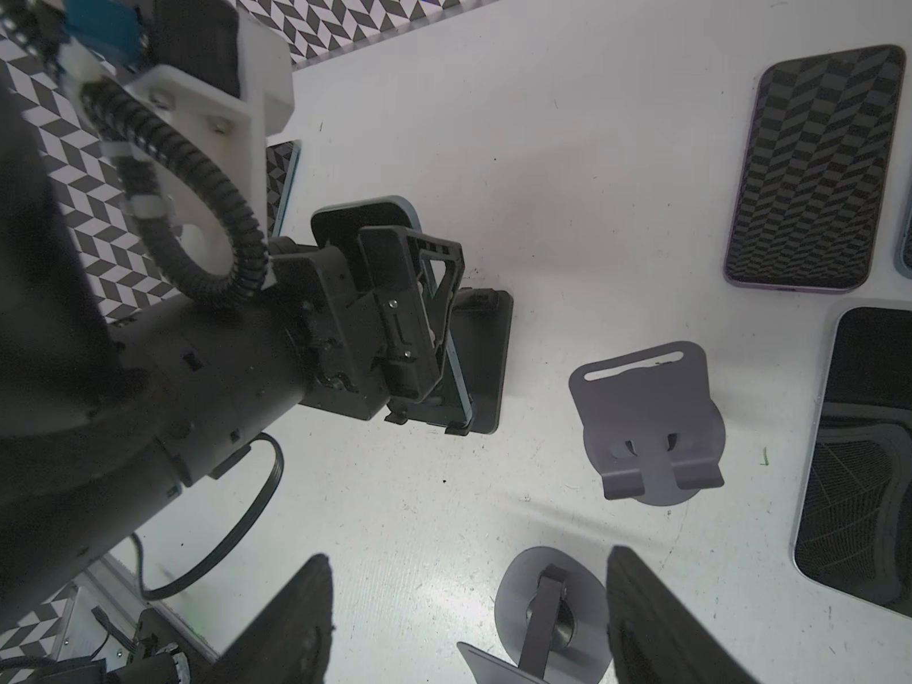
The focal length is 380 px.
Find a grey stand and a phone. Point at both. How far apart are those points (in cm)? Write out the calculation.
Grey stand: at (651, 417), depth: about 18.4 cm
Phone: at (807, 212), depth: about 23.9 cm
Gap in the image plane: about 17.0 cm
Depth gap = 23.9 - 18.4 = 5.5 cm
Total distance = sqrt(gap in the image plane^2 + depth gap^2) = sqrt(17.0^2 + 5.5^2) = 17.9 cm
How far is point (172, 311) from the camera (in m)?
0.120
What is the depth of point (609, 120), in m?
0.319
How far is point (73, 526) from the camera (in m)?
0.093
